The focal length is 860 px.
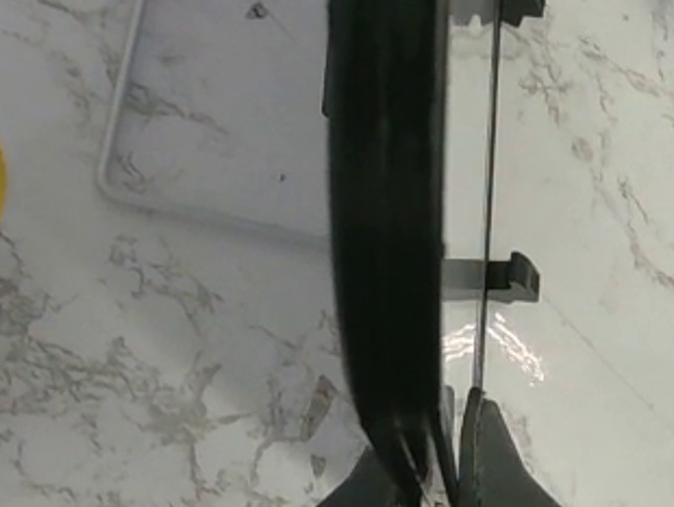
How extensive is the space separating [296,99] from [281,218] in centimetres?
5.4

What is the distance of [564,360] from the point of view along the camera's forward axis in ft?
1.221

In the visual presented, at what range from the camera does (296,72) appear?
1.204 feet

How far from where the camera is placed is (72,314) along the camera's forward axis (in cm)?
30.2

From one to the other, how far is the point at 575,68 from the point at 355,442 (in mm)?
231

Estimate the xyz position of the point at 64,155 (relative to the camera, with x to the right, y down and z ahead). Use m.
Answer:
(-0.095, -0.034, 0.319)

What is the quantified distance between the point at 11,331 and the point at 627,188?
289mm

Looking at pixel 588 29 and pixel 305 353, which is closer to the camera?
pixel 305 353

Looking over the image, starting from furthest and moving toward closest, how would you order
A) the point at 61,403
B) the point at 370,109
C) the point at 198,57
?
the point at 198,57, the point at 61,403, the point at 370,109

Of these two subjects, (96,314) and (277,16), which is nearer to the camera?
(96,314)

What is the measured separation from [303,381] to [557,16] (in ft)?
0.796

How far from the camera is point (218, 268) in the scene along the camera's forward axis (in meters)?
0.326

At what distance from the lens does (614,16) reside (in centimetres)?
45.7

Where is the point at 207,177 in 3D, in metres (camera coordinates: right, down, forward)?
(-0.048, -0.028, 0.337)

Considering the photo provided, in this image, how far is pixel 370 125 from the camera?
2.38 inches

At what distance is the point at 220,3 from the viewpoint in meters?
0.363

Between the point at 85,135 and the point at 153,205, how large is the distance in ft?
0.111

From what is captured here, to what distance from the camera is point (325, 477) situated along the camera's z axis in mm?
315

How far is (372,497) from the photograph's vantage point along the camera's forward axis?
98 mm

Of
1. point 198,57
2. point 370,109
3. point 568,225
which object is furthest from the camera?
point 568,225

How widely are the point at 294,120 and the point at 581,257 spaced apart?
148mm

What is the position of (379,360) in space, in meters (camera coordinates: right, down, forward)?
(0.003, 0.008, 0.067)
